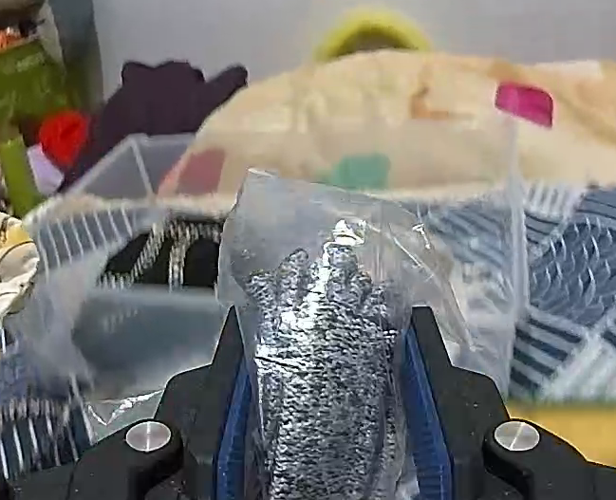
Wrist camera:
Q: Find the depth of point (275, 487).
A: About 4 inches.
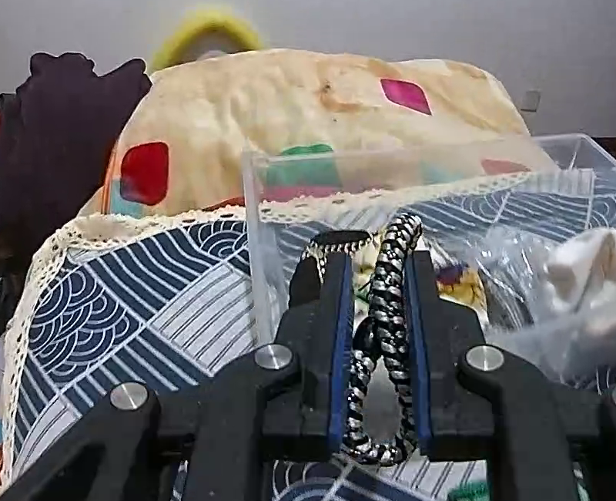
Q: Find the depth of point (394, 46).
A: About 61 inches.
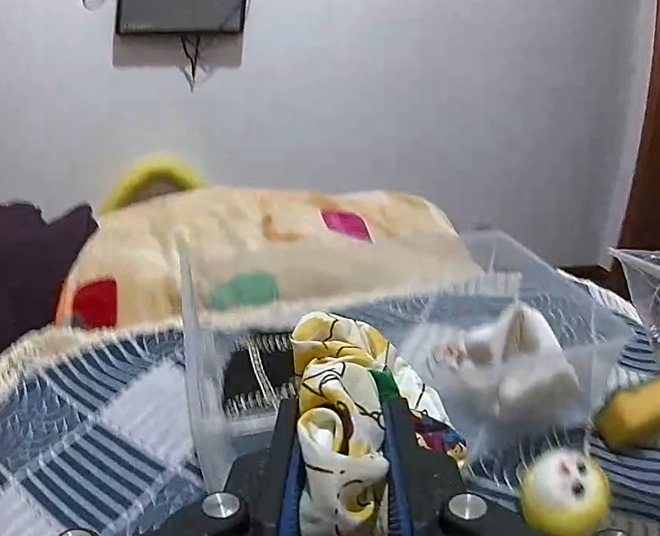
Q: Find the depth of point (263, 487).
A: About 3 inches.
